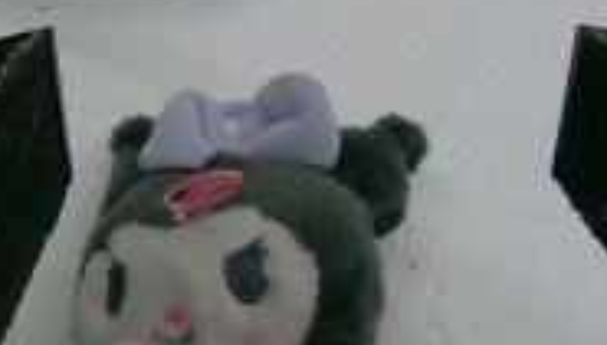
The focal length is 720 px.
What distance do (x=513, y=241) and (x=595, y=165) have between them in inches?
4.16

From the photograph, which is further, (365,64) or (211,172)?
(365,64)

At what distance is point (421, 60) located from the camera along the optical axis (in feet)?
0.814

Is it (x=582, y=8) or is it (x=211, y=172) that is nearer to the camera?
(x=211, y=172)

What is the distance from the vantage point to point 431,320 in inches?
7.57

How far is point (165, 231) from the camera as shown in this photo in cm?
14.4

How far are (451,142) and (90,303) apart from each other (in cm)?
12.6

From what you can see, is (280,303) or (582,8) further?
(582,8)

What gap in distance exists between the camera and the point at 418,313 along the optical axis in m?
0.193

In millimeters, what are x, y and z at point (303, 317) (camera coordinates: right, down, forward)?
(0, 27, 137)

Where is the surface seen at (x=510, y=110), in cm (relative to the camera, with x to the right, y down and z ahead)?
(6.7, -2.1, 23.8)

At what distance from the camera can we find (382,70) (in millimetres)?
245

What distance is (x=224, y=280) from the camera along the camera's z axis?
13.7 centimetres

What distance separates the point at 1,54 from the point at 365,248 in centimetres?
8.7

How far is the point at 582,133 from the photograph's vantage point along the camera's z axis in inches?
4.33

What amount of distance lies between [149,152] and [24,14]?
0.118 m

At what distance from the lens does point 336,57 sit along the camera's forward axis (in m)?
0.247

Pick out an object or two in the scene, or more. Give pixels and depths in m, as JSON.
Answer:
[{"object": "small plush toy", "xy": [241, 277], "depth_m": 0.138}]
